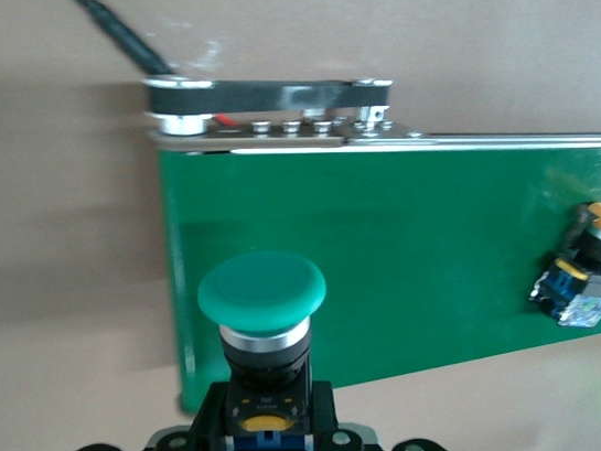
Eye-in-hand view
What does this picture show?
It shows a green belt with a metal edge and a black drive band, with a green-capped button in front of it and another small part resting on the belt at the right.
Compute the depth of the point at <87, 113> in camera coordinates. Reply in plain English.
8.7 inches or so.
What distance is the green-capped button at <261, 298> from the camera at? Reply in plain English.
Its depth is about 5.0 inches.
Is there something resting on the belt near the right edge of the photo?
Yes, a small part.
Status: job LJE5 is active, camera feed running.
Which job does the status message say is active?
LJE5
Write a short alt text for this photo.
A push button with a round green cap in front of a green conveyor belt on a pale surface.
